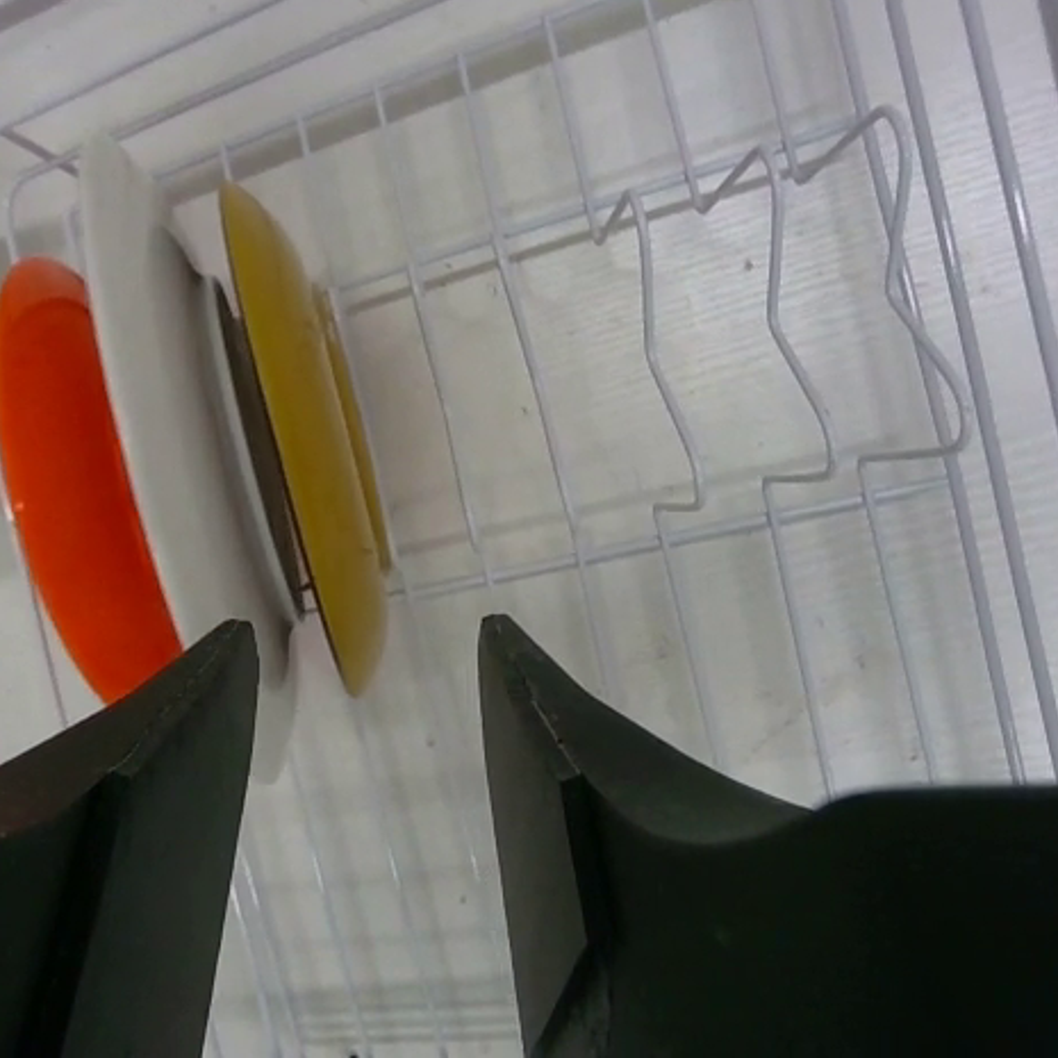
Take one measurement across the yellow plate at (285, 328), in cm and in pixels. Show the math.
True span ~ 12.6 cm
Edge pixels: (251, 197), (373, 675)
Apparent span = sqrt((373 - 251)**2 + (675 - 197)**2) = 493 px
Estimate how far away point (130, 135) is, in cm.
35.1
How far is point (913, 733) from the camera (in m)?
0.290
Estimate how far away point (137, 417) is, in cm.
17.4
